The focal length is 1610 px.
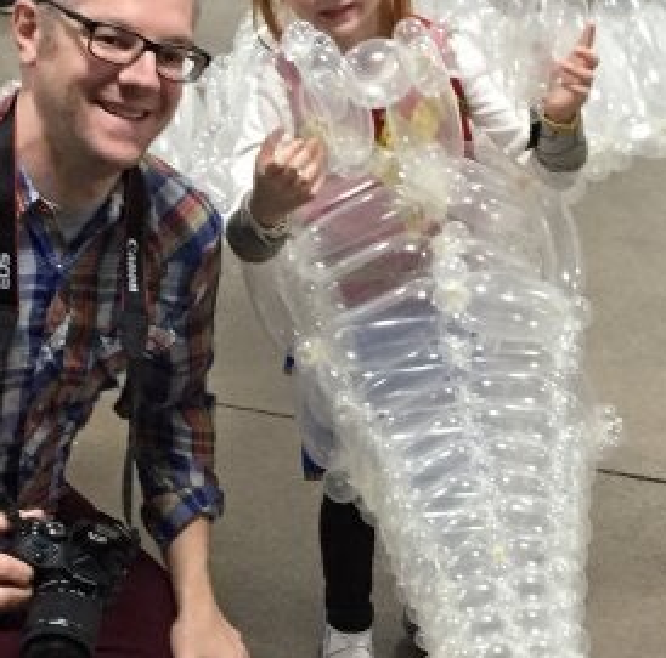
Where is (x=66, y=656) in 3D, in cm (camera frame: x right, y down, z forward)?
(-26, 32, 159)

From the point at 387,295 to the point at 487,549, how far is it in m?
0.36

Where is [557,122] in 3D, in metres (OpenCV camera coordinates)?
(0.29, -0.26, 2.05)

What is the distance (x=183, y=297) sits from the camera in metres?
1.86

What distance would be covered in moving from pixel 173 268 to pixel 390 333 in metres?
0.26

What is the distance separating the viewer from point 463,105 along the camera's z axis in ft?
6.83

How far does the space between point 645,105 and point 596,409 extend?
22.0 inches

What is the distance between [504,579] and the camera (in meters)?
1.64

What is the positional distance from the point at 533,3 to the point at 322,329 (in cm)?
54

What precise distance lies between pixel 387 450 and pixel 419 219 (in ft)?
0.98

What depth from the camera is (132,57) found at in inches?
62.9

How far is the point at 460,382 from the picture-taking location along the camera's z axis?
1813mm

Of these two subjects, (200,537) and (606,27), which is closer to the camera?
(200,537)

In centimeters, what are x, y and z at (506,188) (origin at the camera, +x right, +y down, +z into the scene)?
(22, -18, 201)

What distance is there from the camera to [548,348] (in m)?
1.89

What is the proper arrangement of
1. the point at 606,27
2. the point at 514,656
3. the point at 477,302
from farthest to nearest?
1. the point at 606,27
2. the point at 477,302
3. the point at 514,656

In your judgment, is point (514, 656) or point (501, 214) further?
point (501, 214)

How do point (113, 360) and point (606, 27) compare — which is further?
point (606, 27)

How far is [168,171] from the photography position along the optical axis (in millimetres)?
1845

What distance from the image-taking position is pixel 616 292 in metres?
3.26

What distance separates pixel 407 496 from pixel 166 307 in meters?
0.36

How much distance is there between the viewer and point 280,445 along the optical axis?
274 cm

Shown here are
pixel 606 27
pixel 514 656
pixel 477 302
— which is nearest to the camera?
pixel 514 656
